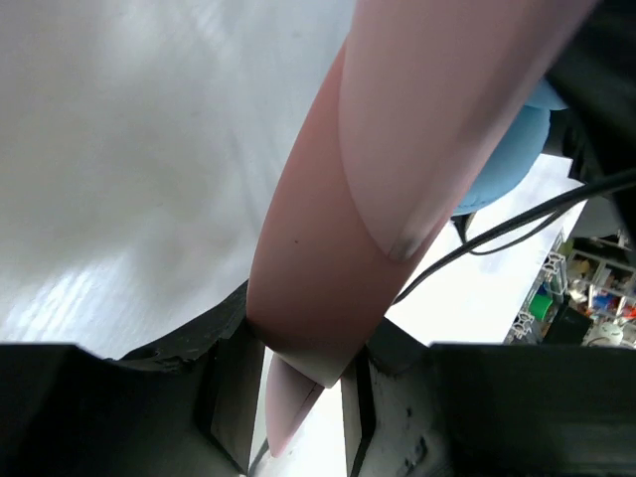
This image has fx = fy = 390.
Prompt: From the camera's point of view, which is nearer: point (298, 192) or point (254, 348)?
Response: Point (298, 192)

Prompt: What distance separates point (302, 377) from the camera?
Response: 4.5 in

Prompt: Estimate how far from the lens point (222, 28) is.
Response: 5.8 in

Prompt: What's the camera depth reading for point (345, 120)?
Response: 3.1 in

